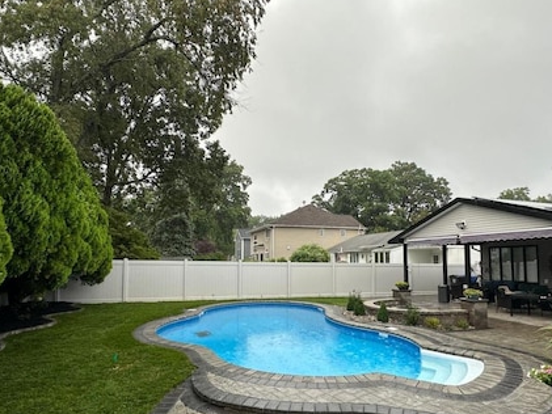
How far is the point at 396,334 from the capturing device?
825 cm

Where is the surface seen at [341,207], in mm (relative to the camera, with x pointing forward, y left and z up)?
(45647, -8829, -392)

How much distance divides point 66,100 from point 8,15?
10.7 ft

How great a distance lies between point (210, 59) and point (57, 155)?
7.95 m

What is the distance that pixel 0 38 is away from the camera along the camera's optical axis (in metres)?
12.5

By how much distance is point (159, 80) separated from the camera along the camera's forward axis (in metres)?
16.1

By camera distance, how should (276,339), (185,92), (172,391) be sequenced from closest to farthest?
(172,391), (276,339), (185,92)

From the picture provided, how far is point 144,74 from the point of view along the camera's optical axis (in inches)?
605

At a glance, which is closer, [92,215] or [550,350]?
[550,350]

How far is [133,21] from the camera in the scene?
15.0m

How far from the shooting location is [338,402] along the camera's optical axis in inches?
158

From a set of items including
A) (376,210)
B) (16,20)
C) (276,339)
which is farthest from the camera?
(376,210)

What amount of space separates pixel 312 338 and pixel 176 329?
4.09 m

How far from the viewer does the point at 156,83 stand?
1602 centimetres

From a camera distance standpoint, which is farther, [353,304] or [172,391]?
[353,304]

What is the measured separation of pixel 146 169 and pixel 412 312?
54.1 ft

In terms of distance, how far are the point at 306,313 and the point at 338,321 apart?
9.32ft

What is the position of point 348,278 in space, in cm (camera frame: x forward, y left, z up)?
(1733, -376, -378)

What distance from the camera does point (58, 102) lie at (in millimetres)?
14565

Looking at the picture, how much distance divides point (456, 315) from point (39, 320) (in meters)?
11.7

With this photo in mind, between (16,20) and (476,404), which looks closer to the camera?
(476,404)

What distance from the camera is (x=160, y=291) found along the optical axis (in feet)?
48.3

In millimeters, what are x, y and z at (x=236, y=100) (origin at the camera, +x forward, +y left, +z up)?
(14801, 1560, 4266)
